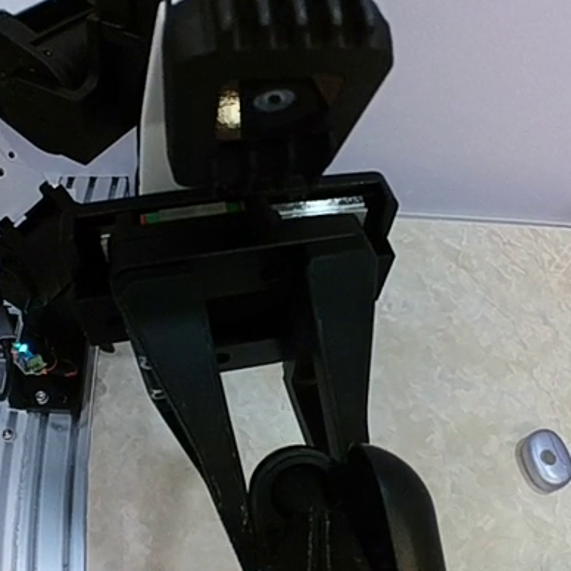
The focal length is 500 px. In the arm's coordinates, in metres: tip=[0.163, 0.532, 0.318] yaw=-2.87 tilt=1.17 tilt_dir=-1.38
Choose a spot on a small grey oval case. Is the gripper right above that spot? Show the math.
Small grey oval case: at (546, 462)
Where the gripper would land: (317, 531)
Offset right in the picture: about 0.269 m
Offset up in the picture: about 0.115 m
Picture right, in the arm's axes = (cos(yaw), sin(yaw)) = (cos(-2.87), sin(-2.87)) = (-0.963, -0.268)
Picture up, in the arm's axes = (-sin(yaw), cos(yaw)) = (0.268, -0.963)
Move = offset right * picture right + offset up * picture up = 0.269 * (-0.963, -0.268) + 0.115 * (0.268, -0.963) = (-0.228, -0.183) m
New position = tip + move = (0.163, 0.532) + (-0.228, -0.183) = (-0.065, 0.349) m
Length of the move = sqrt((-0.228)^2 + (-0.183)^2) = 0.292 m
Lined up (within 0.02 m)? 0.292 >= 0.02, so no
